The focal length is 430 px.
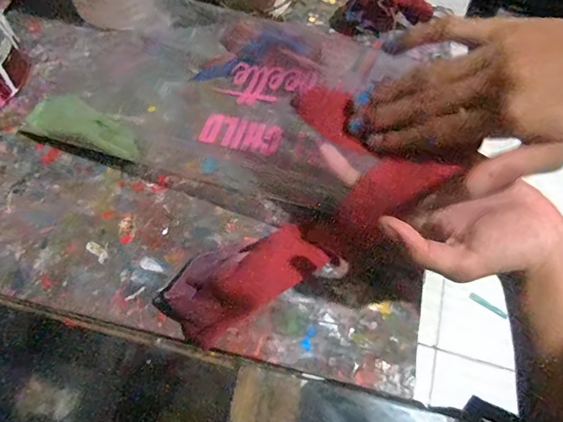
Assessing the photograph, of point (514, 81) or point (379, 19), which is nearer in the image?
point (514, 81)

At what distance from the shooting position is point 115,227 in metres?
0.357

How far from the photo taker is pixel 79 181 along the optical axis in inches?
14.67

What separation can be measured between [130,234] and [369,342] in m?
0.214

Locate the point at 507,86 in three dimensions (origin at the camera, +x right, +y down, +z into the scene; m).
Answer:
(0.130, -0.072, 0.254)

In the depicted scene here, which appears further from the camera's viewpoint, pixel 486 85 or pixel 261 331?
pixel 261 331

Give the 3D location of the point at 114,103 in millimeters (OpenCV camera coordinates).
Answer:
(-163, -105, 408)

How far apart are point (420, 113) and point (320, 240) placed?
0.126 metres

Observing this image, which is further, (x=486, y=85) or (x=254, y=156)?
(x=254, y=156)

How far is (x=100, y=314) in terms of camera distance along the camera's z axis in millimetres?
329

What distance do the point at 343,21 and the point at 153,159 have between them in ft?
0.841

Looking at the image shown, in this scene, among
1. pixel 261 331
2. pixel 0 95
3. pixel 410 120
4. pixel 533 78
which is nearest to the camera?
pixel 533 78

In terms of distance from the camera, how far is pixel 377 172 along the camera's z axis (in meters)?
0.317

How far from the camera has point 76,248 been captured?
348 millimetres

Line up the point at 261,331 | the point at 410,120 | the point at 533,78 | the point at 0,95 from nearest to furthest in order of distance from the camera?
the point at 533,78, the point at 410,120, the point at 261,331, the point at 0,95

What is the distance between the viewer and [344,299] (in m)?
0.351

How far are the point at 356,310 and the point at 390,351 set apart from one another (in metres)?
0.040

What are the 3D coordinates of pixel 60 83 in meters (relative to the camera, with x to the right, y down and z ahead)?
(-0.218, -0.126, 0.412)

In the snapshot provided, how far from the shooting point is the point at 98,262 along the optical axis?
0.344 m

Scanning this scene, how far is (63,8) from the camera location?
44.7 centimetres

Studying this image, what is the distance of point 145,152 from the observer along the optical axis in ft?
1.239

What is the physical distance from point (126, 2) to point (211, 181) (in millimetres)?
219

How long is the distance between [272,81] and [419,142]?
0.583 ft
